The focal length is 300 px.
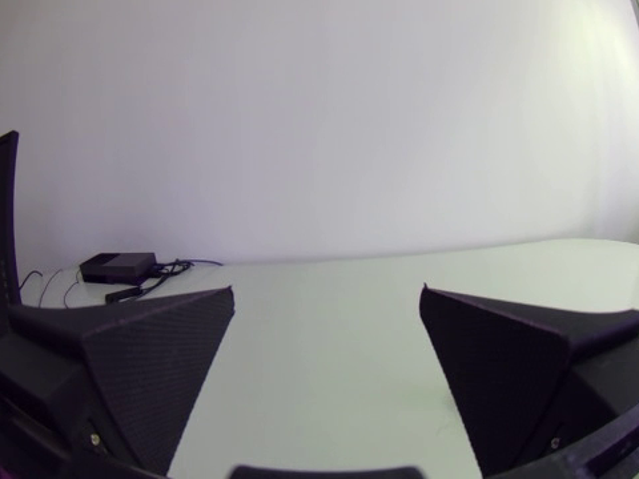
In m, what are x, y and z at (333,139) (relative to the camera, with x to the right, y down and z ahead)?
(0.035, -0.249, 0.723)

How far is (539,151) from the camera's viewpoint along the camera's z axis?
706 millimetres

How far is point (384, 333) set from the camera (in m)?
0.481

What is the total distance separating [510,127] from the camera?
2.266ft

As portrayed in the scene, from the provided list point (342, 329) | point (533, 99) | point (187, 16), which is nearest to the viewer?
point (342, 329)

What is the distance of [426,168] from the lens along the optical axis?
73.9 cm

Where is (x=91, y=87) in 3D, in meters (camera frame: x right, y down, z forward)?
(-0.738, -0.467, 0.668)

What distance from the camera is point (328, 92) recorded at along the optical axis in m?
0.686

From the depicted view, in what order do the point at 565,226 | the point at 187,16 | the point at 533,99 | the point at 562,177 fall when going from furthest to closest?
1. the point at 565,226
2. the point at 562,177
3. the point at 533,99
4. the point at 187,16

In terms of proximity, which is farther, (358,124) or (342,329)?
(358,124)

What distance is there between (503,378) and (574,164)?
1058 millimetres

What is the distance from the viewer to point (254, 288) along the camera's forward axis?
0.681 metres

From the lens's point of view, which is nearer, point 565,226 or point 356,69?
point 356,69

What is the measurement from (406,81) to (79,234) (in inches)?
45.51

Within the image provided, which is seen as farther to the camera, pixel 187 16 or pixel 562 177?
pixel 562 177

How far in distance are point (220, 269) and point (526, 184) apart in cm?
92.3

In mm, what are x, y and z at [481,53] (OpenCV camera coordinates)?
(448, -502, 629)

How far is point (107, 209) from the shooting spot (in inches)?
31.28

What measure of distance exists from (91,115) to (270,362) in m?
0.908

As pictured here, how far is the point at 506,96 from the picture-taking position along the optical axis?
2.177 feet

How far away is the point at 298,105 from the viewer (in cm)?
69.8

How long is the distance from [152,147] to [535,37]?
120.4cm

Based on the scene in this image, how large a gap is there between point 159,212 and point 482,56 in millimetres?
1026
